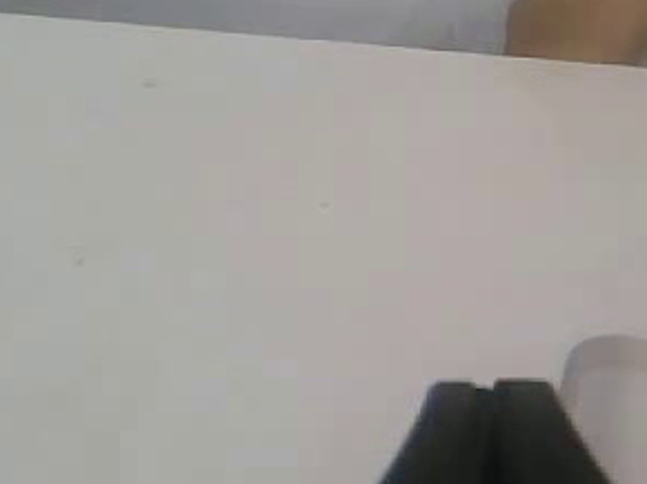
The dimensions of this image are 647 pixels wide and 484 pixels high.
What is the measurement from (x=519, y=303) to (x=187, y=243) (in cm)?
15.7

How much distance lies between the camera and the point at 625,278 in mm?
487

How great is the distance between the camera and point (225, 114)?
632 mm

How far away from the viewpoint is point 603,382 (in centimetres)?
42.8

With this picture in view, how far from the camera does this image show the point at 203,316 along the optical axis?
0.475 m

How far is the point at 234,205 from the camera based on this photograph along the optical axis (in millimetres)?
549

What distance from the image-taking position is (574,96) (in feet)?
2.119

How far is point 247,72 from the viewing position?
0.682m

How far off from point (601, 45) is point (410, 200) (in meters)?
0.247

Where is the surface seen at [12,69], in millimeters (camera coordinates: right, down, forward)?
(-185, -105, 685)

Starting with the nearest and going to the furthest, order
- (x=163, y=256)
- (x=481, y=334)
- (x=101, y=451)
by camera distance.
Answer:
(x=101, y=451) → (x=481, y=334) → (x=163, y=256)

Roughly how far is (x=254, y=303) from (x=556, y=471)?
39.1 centimetres

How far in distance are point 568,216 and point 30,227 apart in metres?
0.255

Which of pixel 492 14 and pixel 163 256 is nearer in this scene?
pixel 163 256

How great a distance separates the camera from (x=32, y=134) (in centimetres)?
61.5

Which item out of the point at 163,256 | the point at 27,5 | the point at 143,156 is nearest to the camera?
the point at 163,256

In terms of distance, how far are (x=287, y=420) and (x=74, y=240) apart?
16.1cm

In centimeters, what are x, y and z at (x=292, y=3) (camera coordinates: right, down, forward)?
(-2.2, -16.3, 74.5)

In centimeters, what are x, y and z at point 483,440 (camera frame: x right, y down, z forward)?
(1.5, 1.8, 10.0)

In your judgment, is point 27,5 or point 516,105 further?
point 27,5

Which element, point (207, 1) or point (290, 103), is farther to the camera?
point (207, 1)

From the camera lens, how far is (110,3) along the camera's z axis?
0.773m

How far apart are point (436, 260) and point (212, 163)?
0.146 m
